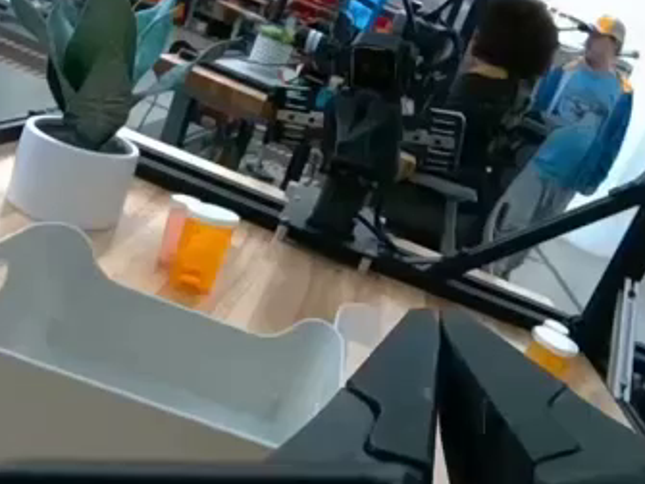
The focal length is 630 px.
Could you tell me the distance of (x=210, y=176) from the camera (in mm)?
840

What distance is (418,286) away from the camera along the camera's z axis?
0.78m

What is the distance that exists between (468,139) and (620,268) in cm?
28.9

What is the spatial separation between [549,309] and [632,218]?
165mm

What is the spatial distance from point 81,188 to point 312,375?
29.2 centimetres

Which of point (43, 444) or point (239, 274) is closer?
point (43, 444)

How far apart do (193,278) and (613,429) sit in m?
0.52

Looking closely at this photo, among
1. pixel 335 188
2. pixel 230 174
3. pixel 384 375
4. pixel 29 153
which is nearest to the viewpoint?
pixel 384 375

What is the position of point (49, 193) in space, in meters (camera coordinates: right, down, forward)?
(-0.238, -0.043, 0.574)

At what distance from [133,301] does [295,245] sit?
0.37 m

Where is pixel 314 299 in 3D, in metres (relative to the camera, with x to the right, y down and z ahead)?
(-0.006, 0.059, 0.643)

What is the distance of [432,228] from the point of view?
774mm

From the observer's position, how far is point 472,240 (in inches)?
31.66

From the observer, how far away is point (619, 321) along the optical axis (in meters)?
0.75

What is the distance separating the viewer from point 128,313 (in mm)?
414

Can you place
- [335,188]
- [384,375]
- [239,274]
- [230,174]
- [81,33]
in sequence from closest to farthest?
[384,375] → [81,33] → [239,274] → [335,188] → [230,174]

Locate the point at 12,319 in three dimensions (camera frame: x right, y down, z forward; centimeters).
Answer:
(-18.4, 4.6, 39.3)

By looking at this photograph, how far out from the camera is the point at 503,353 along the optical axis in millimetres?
83

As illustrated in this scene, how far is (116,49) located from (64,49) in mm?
63

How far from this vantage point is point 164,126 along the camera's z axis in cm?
204.7

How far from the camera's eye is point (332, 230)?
2.559 feet

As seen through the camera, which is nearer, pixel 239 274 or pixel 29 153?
pixel 29 153

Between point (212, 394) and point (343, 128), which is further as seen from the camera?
point (343, 128)
